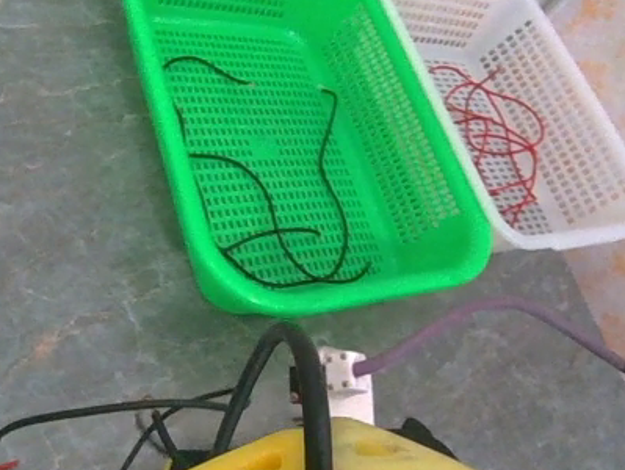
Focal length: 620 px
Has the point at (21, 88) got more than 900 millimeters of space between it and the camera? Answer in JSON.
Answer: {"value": false}
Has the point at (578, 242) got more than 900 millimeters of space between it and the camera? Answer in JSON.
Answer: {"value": false}
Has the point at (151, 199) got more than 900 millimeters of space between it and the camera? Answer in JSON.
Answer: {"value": false}
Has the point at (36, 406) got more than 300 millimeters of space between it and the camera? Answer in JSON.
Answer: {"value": true}
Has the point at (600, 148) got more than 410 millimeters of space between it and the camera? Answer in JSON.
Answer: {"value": true}
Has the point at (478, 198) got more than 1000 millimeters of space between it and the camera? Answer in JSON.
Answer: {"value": false}
